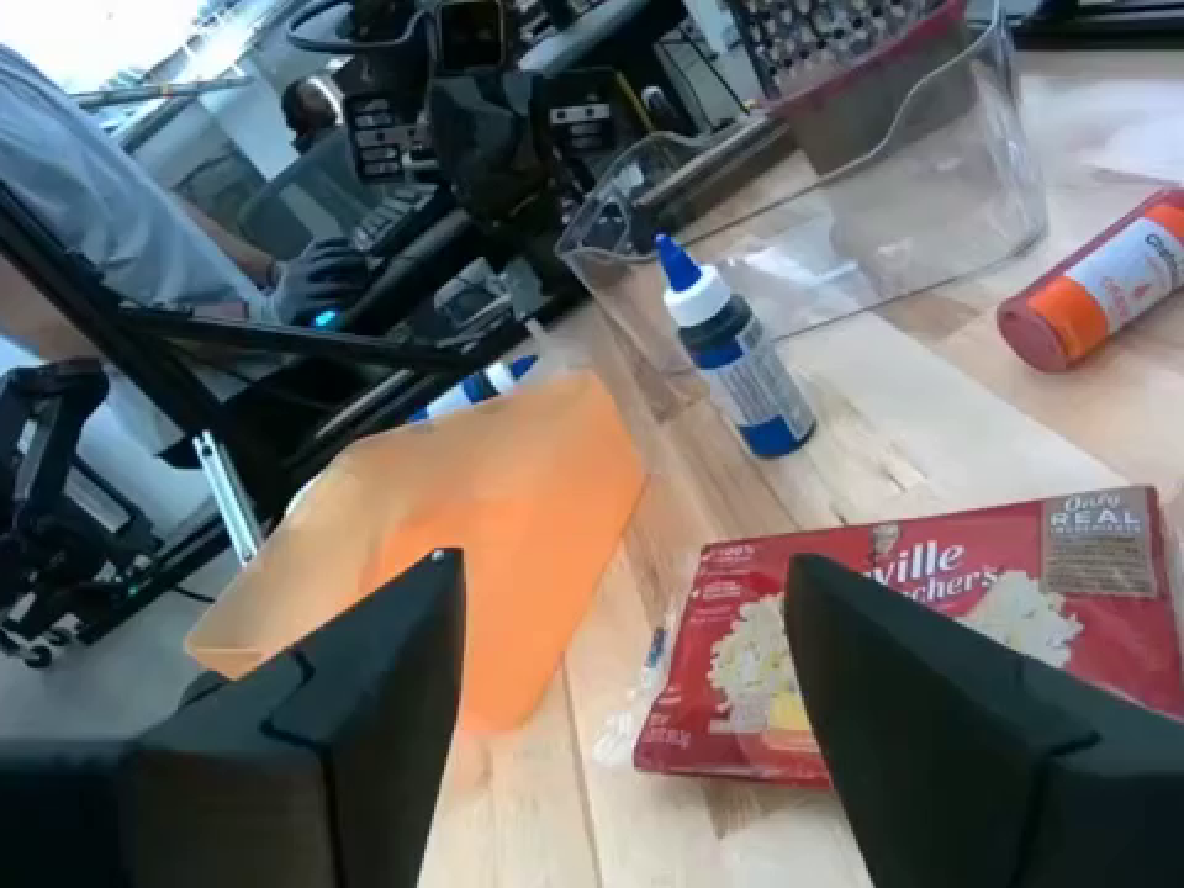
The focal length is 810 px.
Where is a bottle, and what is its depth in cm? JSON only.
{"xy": [1158, 247], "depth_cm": 30.6}
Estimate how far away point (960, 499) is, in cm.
30.8
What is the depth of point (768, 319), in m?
0.498
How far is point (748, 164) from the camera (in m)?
0.721
